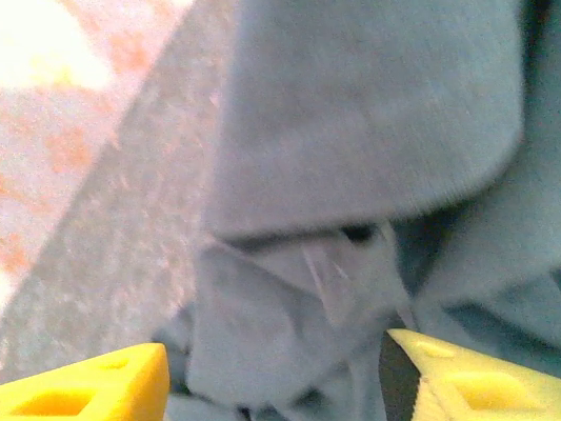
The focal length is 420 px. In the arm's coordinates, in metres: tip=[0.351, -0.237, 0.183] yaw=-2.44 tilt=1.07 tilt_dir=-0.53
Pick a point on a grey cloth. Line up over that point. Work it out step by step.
Grey cloth: pixel (423, 189)
Spot straight below the gripper: (443, 399)
Gap right in the image ≈ 0.041 m, ignoring height (the point only appears left of the landing spot because of the viewpoint)
Gap up in the image ≈ 0.025 m
Image right, in the arm's axes = (cos(yaw), sin(yaw)) = (cos(-2.44), sin(-2.44)) = (-0.764, -0.645)
Image up, in the arm's axes = (-sin(yaw), cos(yaw)) = (0.645, -0.764)
Move = gap right · image right + gap up · image up = 0.041 · (-0.764, -0.645) + 0.025 · (0.645, -0.764) = (-0.015, -0.046) m
Target = tip + move = (0.351, -0.237) + (-0.015, -0.046) = (0.336, -0.283) m
Distance to move = √((-0.015)² + (-0.046)²) = 0.048 m
Lined up to begin with (within 0.02 m)? 0.048 ≥ 0.02, so no
